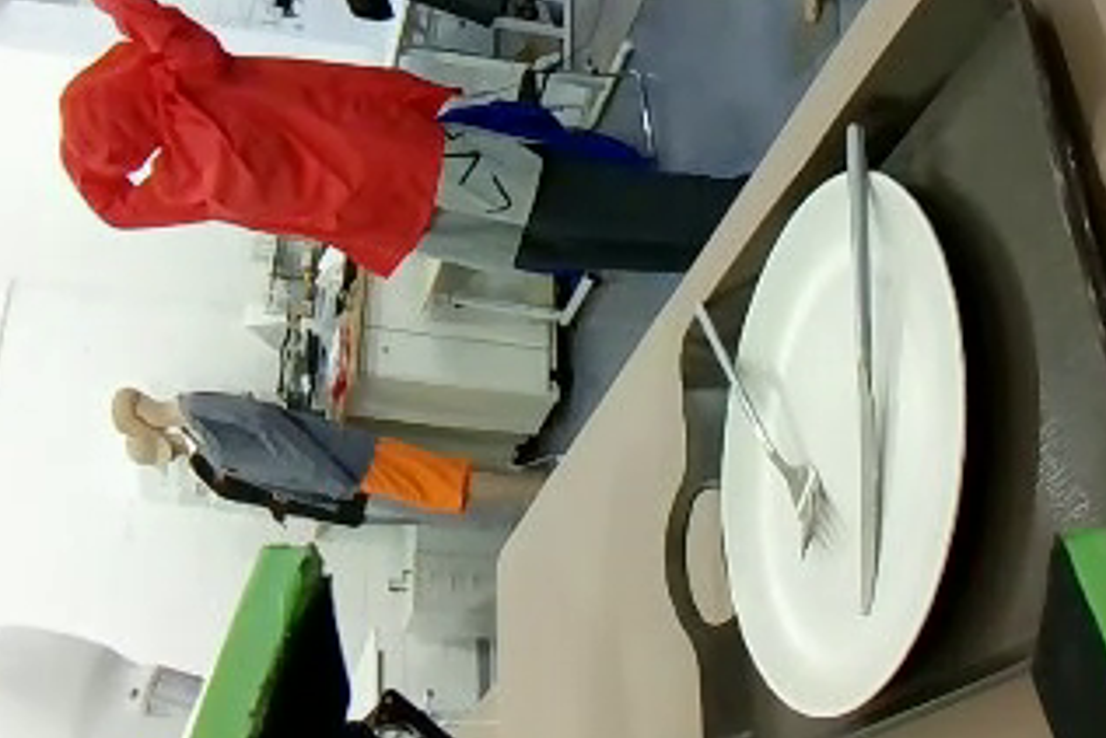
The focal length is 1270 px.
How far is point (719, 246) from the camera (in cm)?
83.7
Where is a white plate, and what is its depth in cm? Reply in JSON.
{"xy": [824, 652], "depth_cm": 57.3}
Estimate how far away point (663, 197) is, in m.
2.858
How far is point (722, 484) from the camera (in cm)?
70.9
